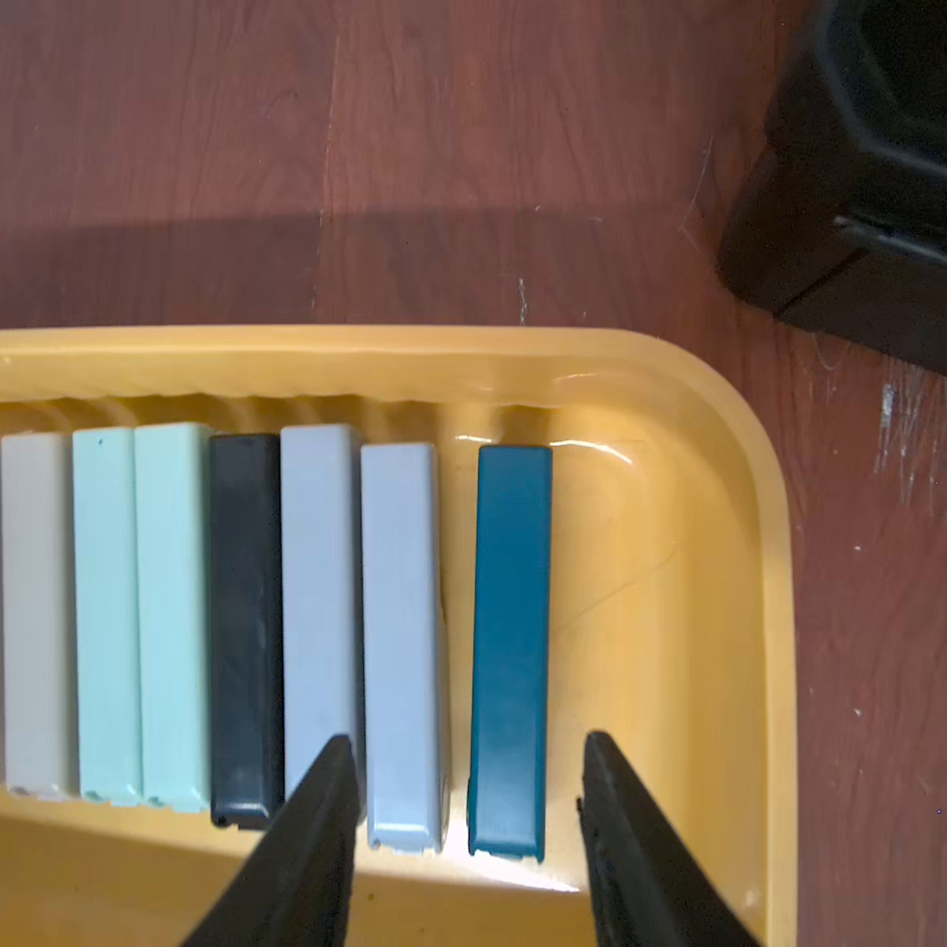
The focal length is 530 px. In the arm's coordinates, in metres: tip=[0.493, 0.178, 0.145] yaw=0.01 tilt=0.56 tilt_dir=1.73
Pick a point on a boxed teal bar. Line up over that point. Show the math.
Boxed teal bar: at (512, 648)
Spot straight below the gripper: (507, 643)
Offset right in the picture ≈ 0.002 m
Offset up in the picture ≈ -0.002 m
Picture right, in the arm's axes = (cos(yaw), sin(yaw)) = (cos(0.01), sin(0.01)) = (1.000, 0.010)
Picture up, in the arm's axes = (-sin(yaw), cos(yaw)) = (-0.010, 1.000)
Move = offset right * picture right + offset up * picture up = 0.002 * (1.000, 0.010) + (-0.002) * (-0.010, 1.000) = (0.002, -0.002) m
New position = tip + move = (0.493, 0.178) + (0.002, -0.002) = (0.495, 0.176) m
Distance to move = sqrt(0.002^2 + (-0.002)^2) = 0.003 m
Already lined up (within 0.02 m)? 0.003 < 0.02, so yes
